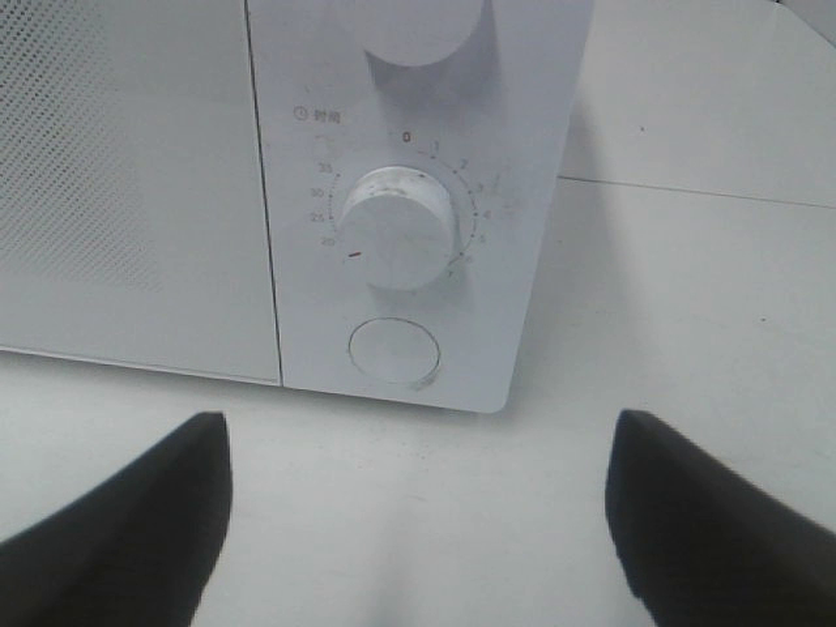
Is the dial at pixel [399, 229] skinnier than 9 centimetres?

Yes

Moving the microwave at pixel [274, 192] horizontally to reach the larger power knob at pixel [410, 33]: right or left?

Right

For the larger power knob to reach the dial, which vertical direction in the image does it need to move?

Down

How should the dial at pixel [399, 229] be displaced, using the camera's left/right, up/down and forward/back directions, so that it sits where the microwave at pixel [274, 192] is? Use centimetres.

4.2 centimetres to the left / 1.4 centimetres up / 1.8 centimetres forward

